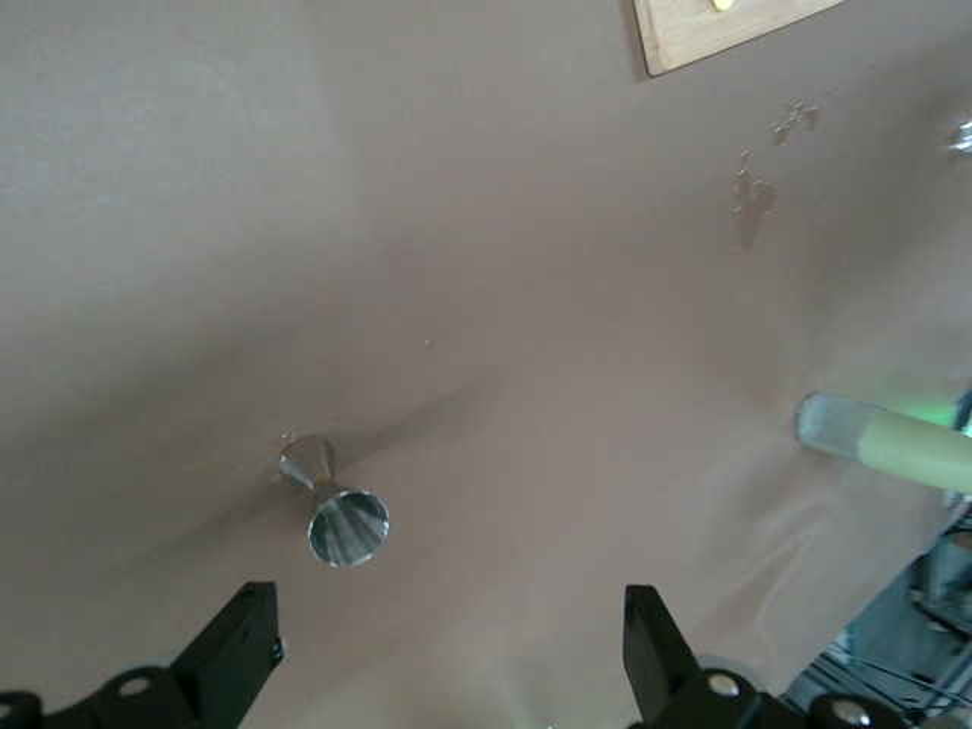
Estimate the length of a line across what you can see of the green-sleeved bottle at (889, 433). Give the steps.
Physical size ≈ 7.0 cm
Opposite edges: (879, 470), (896, 412)
Size in the image = √((896 − 879)² + (470 − 412)²) = 60 px
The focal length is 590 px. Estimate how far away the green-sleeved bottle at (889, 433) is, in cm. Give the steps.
Depth = focal length × physical size / size in the image = 590 × 7.0 / 60 = 68.8 cm
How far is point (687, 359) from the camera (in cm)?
62.0
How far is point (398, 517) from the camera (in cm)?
49.2
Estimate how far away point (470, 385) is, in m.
0.497
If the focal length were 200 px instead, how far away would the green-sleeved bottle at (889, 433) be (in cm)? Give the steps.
Depth = focal length × physical size / size in the image = 200 × 7.0 / 60 = 23.3 cm
